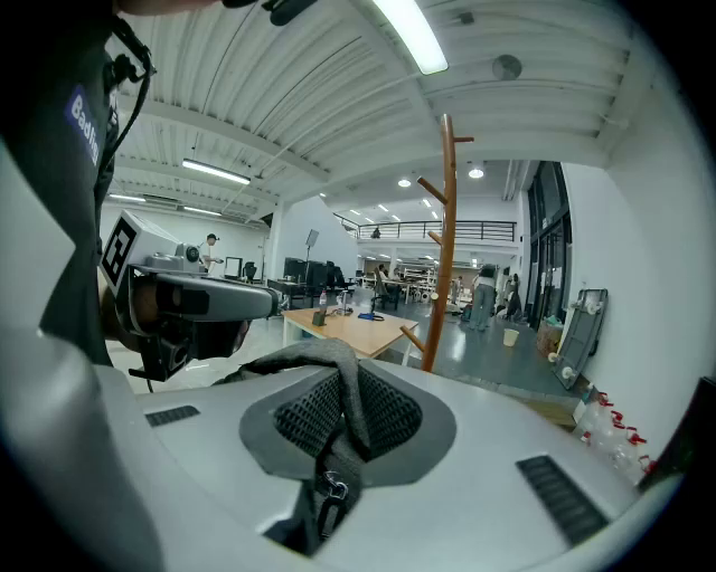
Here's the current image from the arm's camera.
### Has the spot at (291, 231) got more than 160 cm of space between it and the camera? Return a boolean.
True

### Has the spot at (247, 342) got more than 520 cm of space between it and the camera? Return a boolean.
False

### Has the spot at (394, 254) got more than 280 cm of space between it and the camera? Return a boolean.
True

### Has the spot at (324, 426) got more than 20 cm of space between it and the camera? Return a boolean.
False

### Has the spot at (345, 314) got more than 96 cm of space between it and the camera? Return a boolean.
True

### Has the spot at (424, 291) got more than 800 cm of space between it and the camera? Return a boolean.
False

